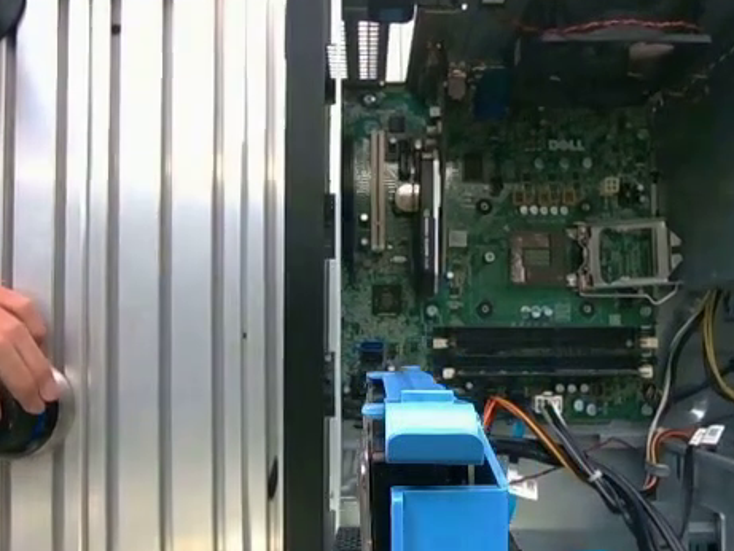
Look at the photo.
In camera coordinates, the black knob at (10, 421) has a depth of 41.8 cm.
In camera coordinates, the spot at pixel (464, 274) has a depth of 46.0 cm.
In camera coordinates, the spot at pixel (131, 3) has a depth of 50.1 cm.
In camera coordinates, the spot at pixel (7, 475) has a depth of 46.7 cm.
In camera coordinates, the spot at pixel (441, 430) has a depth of 11.6 cm.
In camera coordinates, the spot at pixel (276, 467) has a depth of 46.4 cm.
